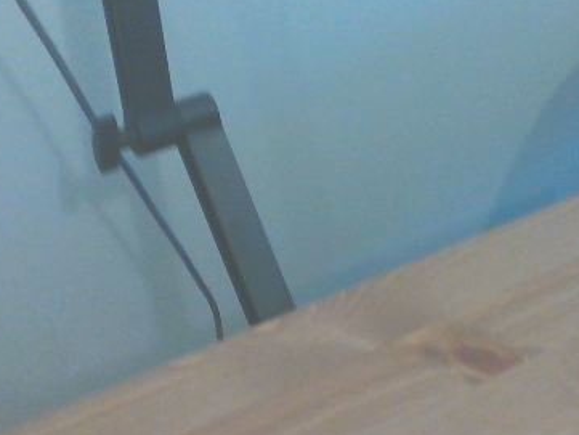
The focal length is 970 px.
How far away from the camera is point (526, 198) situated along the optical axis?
1144mm

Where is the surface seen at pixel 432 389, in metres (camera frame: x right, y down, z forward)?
(0.071, 0.085, 0.478)

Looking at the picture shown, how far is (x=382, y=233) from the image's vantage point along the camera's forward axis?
3.354 ft

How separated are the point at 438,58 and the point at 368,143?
0.103 meters

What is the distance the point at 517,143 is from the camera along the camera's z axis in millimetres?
1068

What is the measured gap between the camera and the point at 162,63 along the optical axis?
1.802 feet

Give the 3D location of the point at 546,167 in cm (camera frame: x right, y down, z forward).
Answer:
(29.8, -5.8, 112.9)

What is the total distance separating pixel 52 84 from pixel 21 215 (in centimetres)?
11.0

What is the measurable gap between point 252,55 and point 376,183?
0.238 m

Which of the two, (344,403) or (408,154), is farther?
(408,154)

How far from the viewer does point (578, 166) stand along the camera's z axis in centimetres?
116.6

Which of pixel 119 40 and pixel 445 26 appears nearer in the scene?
pixel 119 40

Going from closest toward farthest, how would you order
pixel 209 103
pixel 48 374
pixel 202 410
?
pixel 202 410
pixel 209 103
pixel 48 374

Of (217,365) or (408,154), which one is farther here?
(408,154)

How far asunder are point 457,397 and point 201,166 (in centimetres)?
20.3

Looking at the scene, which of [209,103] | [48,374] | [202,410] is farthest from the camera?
[48,374]

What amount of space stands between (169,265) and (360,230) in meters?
0.226

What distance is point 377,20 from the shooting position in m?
0.838

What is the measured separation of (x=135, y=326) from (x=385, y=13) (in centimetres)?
35.4

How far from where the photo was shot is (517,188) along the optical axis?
111.9cm

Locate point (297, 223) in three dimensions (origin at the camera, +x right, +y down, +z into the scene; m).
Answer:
(0.008, 0.006, 0.938)

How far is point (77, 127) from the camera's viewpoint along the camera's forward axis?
726 millimetres

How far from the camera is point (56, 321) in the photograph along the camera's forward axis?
2.697 ft
